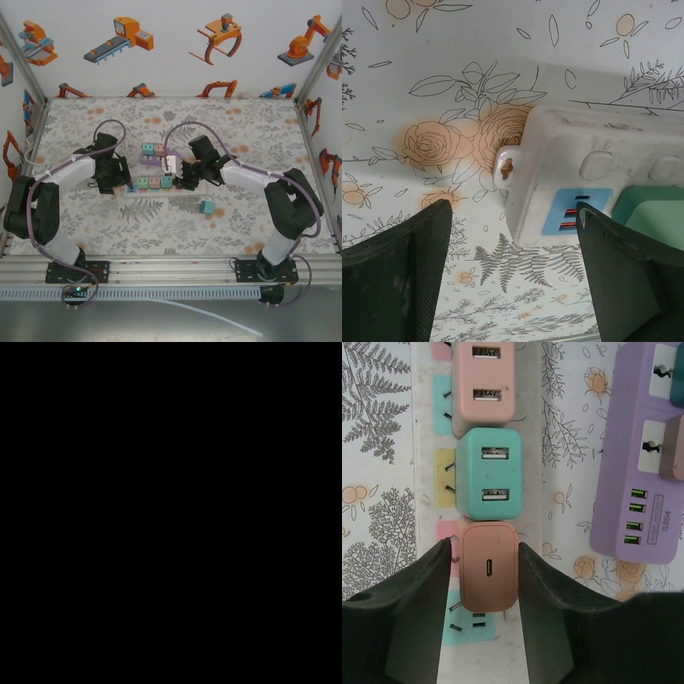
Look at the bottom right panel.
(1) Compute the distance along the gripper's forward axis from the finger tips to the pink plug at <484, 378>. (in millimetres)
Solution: That'd be 39 millimetres.
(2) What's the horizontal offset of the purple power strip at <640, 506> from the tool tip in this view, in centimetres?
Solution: About 10.7 centimetres right, I think.
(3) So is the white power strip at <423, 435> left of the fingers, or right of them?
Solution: My answer: left.
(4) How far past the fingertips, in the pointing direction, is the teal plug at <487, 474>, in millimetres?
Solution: Approx. 8 millimetres.
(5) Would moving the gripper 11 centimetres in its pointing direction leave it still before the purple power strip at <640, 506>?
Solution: no
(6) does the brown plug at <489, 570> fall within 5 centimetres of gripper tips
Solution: yes
